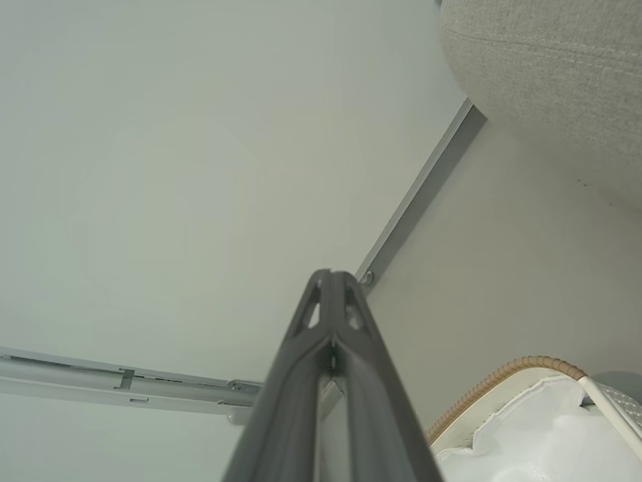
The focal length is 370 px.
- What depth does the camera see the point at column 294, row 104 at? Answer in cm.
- Approx. 60 centimetres
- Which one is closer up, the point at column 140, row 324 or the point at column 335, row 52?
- The point at column 335, row 52
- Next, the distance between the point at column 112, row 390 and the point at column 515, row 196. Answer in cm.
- Approx. 84 centimetres
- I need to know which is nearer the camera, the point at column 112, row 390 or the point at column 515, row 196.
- The point at column 515, row 196
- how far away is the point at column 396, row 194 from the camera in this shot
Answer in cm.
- Approx. 72 centimetres
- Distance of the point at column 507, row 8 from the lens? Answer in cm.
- Approx. 24 centimetres
